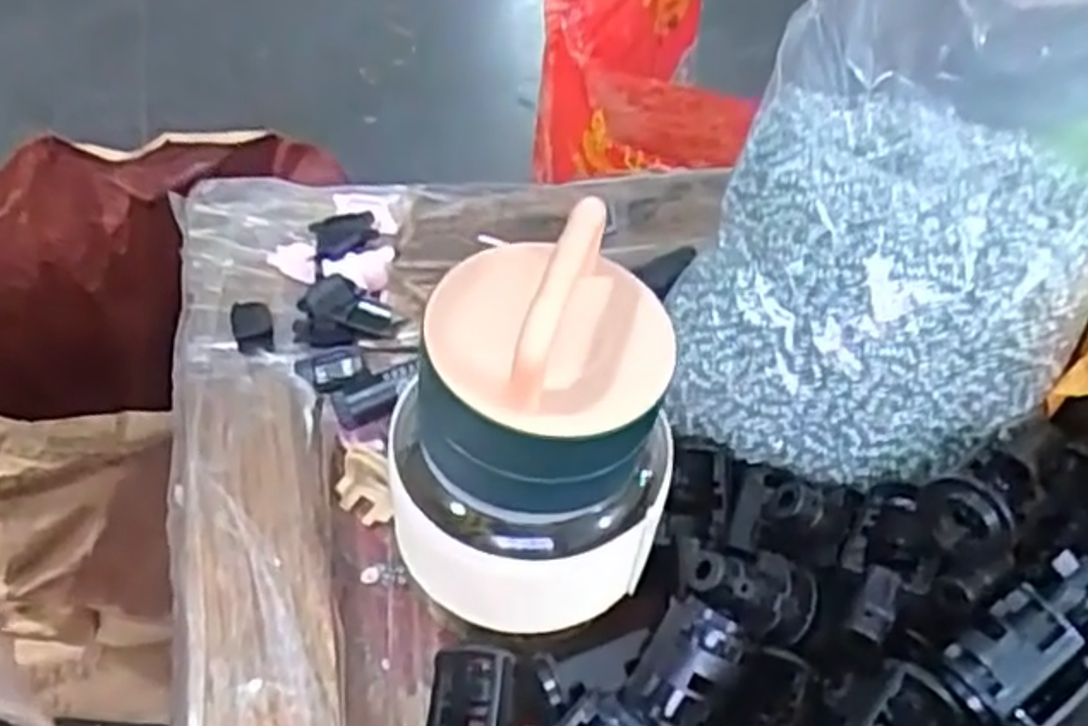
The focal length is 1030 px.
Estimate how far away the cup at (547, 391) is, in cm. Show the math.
Edges: (584, 198), (573, 628)
Actual size: about 11.2 cm
Apparent size = sqrt((584 - 573)^2 + (628 - 198)^2) = 430 px
Depth = focal length * actual size / apparent size = 1030 * 11.2 / 430 = 26.8 cm
